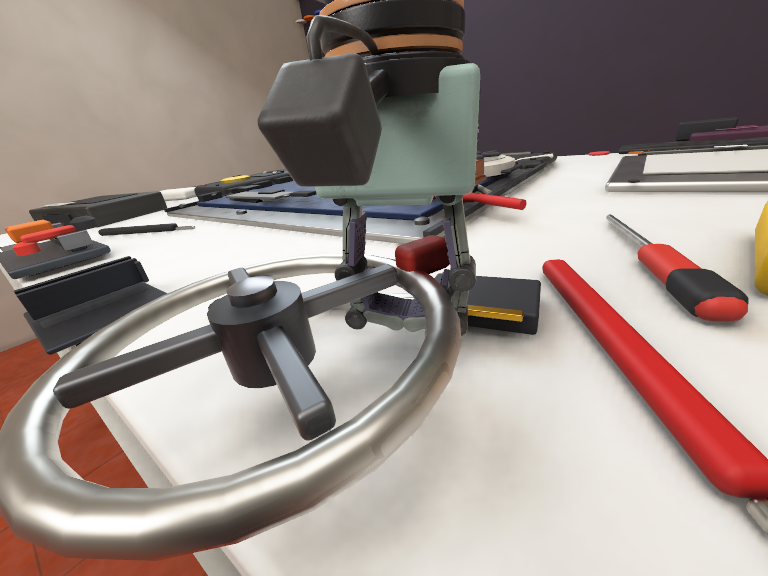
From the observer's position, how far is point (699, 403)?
146 mm

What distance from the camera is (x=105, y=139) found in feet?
6.62

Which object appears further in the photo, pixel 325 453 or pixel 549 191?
pixel 549 191

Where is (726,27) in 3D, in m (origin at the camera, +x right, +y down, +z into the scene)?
(1.674, -1.273, 1.559)

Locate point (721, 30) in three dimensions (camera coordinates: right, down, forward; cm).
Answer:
(166.2, -126.8, 157.1)

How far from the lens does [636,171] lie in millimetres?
615

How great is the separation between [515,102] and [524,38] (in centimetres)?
35.4

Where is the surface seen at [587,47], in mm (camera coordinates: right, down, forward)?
(1200, -1418, 1881)

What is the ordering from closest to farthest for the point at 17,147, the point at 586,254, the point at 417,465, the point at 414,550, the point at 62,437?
the point at 414,550, the point at 417,465, the point at 586,254, the point at 62,437, the point at 17,147

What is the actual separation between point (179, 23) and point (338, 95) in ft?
10.26

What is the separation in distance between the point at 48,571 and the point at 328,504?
1187 mm

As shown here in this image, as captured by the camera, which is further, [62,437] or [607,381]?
[62,437]

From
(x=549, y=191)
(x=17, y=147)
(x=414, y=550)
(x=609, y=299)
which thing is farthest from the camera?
(x=17, y=147)

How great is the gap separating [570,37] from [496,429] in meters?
2.57

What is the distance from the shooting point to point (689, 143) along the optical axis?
0.88m

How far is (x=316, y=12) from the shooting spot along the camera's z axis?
272.4cm

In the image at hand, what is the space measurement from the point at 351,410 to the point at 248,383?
2.51 inches

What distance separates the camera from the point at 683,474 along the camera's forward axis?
0.442 ft

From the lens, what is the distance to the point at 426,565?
11.7cm

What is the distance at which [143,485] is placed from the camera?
0.96 metres

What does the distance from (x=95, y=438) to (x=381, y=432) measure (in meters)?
1.57

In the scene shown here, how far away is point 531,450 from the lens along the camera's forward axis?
15.2 cm
